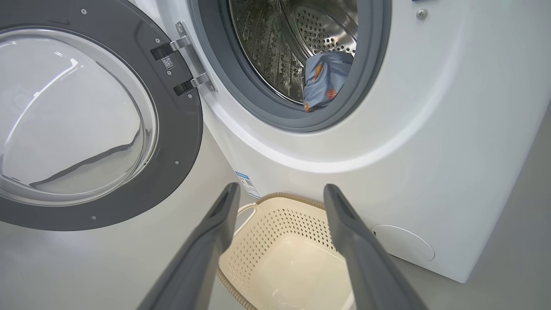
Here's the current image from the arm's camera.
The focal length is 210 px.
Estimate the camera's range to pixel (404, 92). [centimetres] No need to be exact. 22 centimetres
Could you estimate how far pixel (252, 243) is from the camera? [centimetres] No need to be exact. 50 centimetres
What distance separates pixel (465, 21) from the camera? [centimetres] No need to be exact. 15 centimetres
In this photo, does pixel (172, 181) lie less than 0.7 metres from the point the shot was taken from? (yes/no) Yes
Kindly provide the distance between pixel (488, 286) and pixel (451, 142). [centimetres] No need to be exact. 30 centimetres
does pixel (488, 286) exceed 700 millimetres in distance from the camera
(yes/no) No
